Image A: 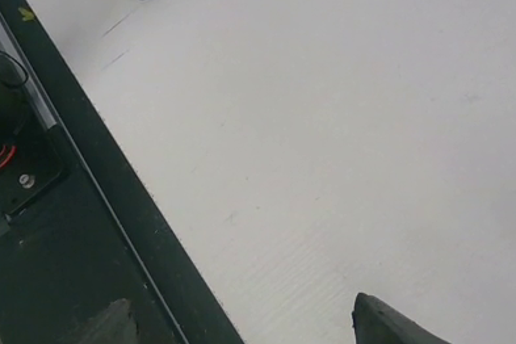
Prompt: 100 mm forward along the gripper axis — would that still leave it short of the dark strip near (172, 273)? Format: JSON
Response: {"value": true}

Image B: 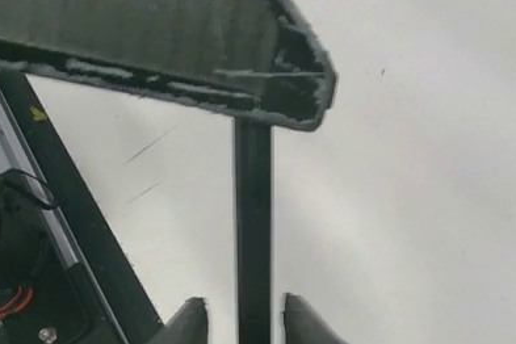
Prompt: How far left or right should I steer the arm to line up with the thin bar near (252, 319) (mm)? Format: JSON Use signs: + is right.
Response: {"right_mm": 2}

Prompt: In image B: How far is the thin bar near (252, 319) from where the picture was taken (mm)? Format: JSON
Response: {"value_mm": 109}

